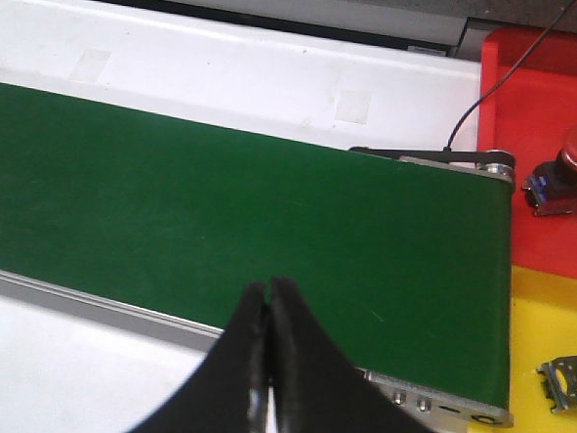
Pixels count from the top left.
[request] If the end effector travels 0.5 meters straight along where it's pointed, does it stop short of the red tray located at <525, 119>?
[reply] no
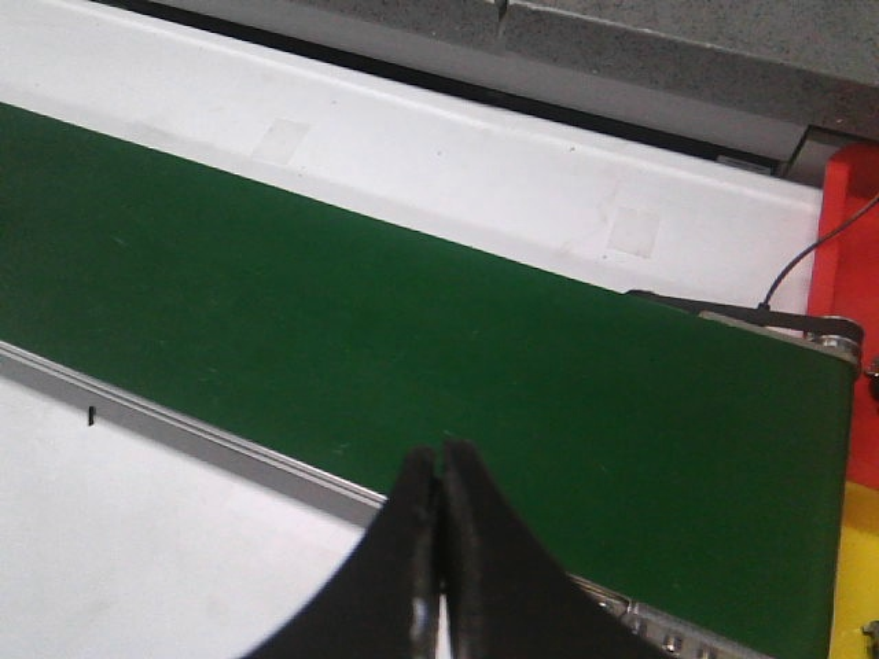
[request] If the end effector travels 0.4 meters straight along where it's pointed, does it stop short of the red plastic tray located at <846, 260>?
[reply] no
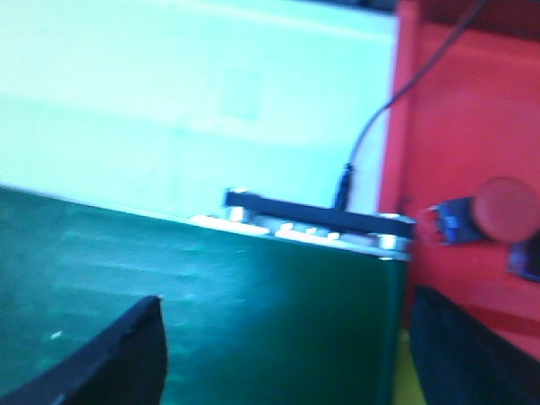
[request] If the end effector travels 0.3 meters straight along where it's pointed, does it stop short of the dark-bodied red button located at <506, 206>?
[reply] no
